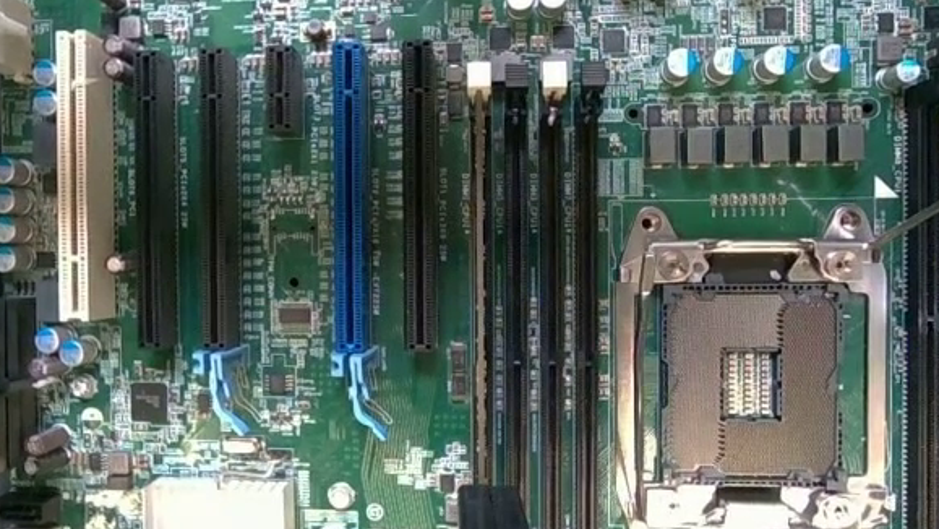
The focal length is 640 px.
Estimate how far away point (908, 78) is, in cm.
17.4
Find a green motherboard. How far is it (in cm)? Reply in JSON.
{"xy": [560, 158], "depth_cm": 18.9}
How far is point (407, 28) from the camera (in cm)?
19.4
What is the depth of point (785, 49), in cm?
17.7
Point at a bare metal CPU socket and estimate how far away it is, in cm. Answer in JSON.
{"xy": [751, 352], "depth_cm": 18.6}
